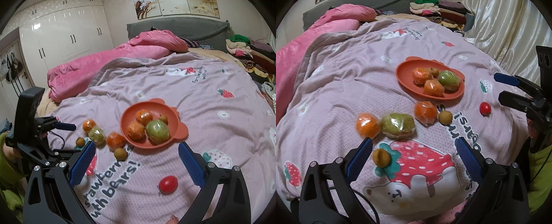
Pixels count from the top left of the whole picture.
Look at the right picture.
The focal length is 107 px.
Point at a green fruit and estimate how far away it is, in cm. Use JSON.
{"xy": [398, 125], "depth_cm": 14.3}
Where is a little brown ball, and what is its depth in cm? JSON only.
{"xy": [445, 117], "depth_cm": 17.6}
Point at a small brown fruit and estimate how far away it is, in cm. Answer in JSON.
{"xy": [381, 158], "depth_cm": 13.0}
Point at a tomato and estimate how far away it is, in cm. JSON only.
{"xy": [485, 108], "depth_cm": 19.8}
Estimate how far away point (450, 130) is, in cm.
18.0
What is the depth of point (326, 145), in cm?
12.3
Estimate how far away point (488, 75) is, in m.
0.30
